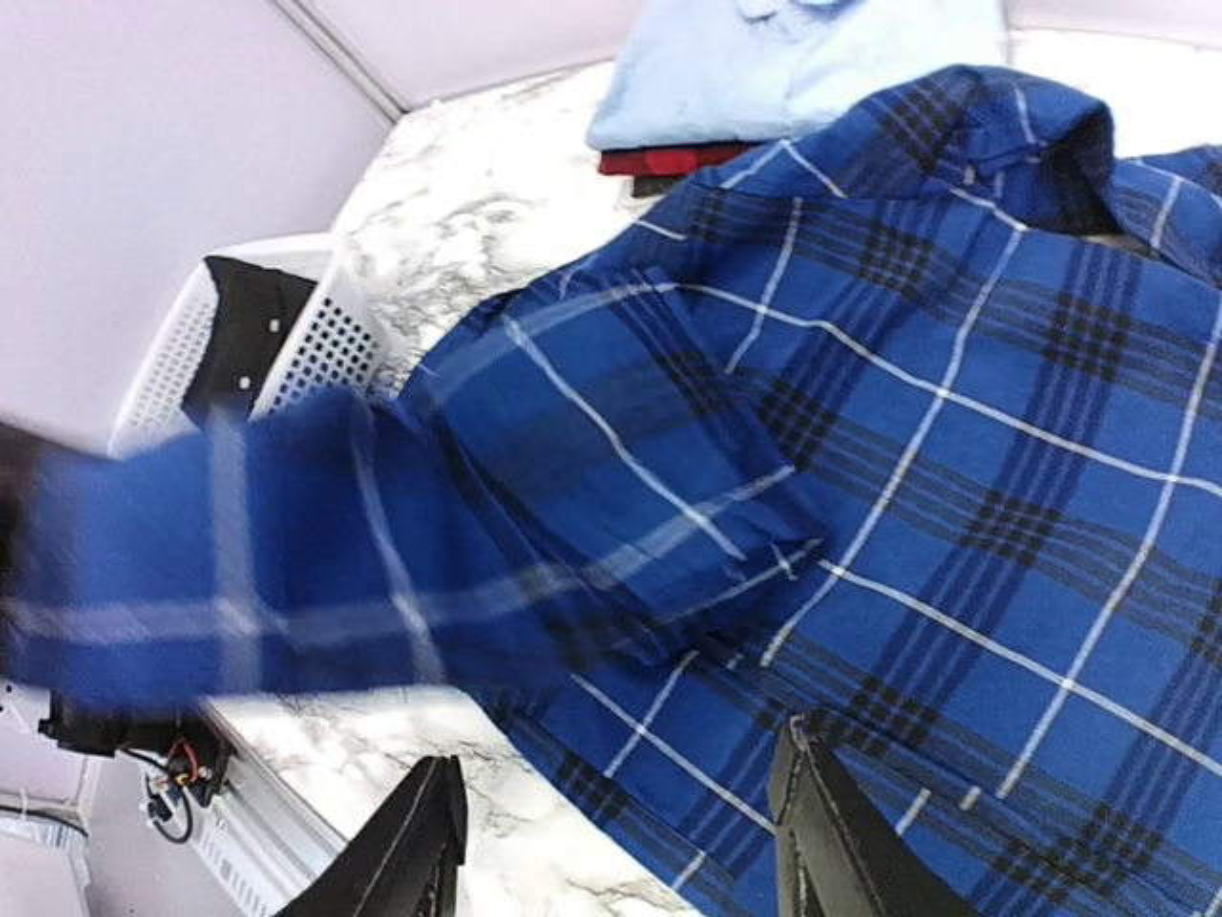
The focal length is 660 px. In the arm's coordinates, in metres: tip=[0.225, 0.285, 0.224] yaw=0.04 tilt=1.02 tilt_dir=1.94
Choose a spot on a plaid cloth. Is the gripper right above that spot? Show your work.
Plaid cloth: pixel (884, 300)
Spot straight below the gripper: (817, 766)
Gap right in the picture ~ 0.072 m
Gap up in the picture ~ 0.214 m
Picture right, in the arm's axes = (cos(yaw), sin(yaw)) = (cos(0.04), sin(0.04)) = (0.999, 0.040)
Picture up, in the arm's axes = (-sin(yaw), cos(yaw)) = (-0.040, 0.999)
Move = gap right * picture right + gap up * picture up = 0.072 * (0.999, 0.040) + 0.214 * (-0.040, 0.999) = (0.063, 0.217) m
Goal = tip + move = (0.225, 0.285) + (0.063, 0.217) = (0.288, 0.502) m
Length of the move = sqrt(0.063**2 + 0.217**2) = 0.226 m
Lined up (within 0.02 m)? 0.226 >= 0.02, so no
